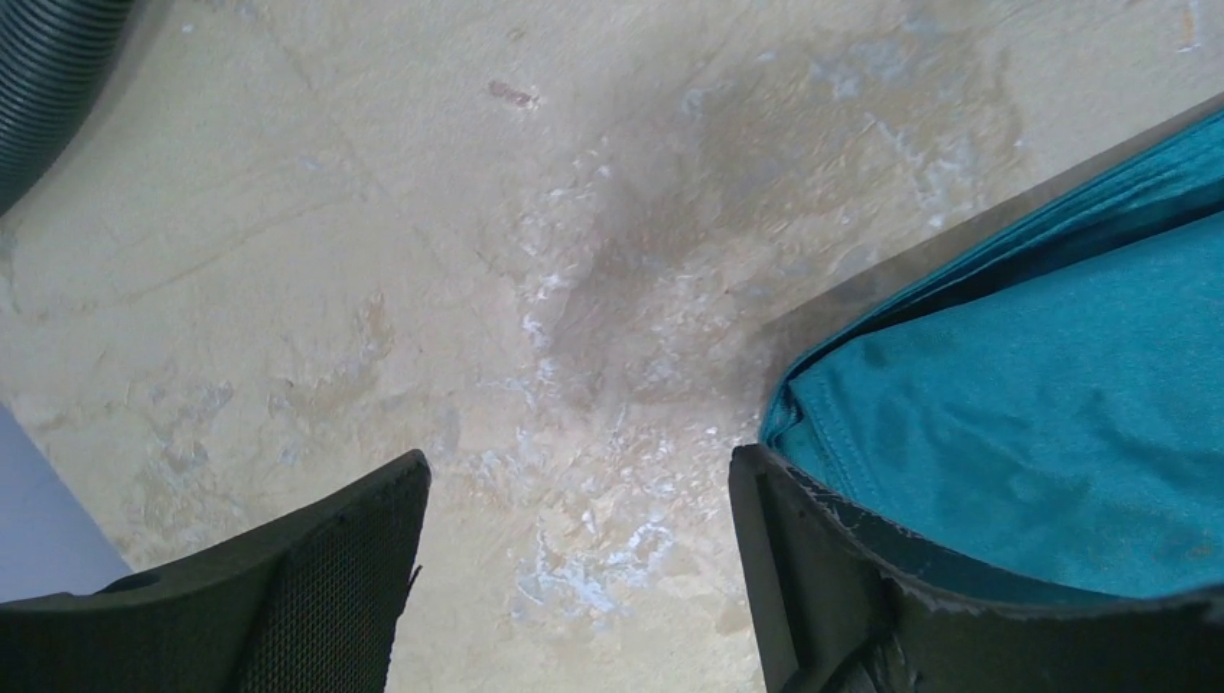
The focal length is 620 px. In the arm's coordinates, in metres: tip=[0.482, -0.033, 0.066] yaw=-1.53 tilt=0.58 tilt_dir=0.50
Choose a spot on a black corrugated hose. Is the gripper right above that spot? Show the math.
Black corrugated hose: pixel (61, 35)
Spot straight below the gripper: (638, 386)
Error right in the image ≈ -0.164 m
Error up in the image ≈ 0.100 m
Image right, in the arm's axes = (cos(yaw), sin(yaw)) = (cos(-1.53), sin(-1.53)) = (0.041, -0.999)
Image up, in the arm's axes = (-sin(yaw), cos(yaw)) = (0.999, 0.041)
Move = error right × image right + error up × image up = -0.164 × (0.041, -0.999) + 0.100 × (0.999, 0.041) = (0.093, 0.168) m
New position = tip + move = (0.482, -0.033) + (0.093, 0.168) = (0.575, 0.135) m
Distance to move = √(0.093² + 0.168²) = 0.192 m
Lined up (within 0.02 m)? 0.192 ≥ 0.02, so no
